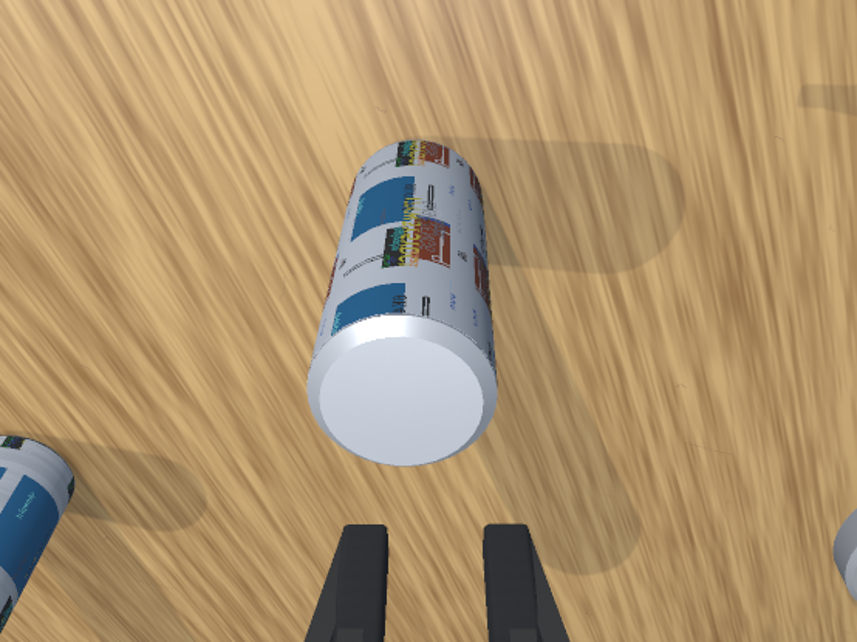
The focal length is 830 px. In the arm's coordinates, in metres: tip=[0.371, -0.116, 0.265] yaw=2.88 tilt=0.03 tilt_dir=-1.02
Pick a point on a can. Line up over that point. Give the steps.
Can: at (407, 313)
Going straight down, the gripper lands at: (443, 87)
Offset right in the picture ≈ -0.008 m
Offset up in the picture ≈ -0.019 m
Picture right, in the arm's axes = (cos(yaw), sin(yaw)) = (cos(2.88), sin(2.88)) = (-0.966, 0.259)
Picture up, in the arm's axes = (-sin(yaw), cos(yaw)) = (-0.259, -0.966)
Move = offset right × picture right + offset up × picture up = -0.008 × (-0.966, 0.259) + (-0.019) × (-0.259, -0.966) = (0.013, 0.016) m
New position = tip + move = (0.371, -0.116) + (0.013, 0.016) = (0.384, -0.100) m
Distance to move = √(0.013² + 0.016²) = 0.021 m
Lined up to begin with (within 0.02 m)? 0.021 ≥ 0.02, so no
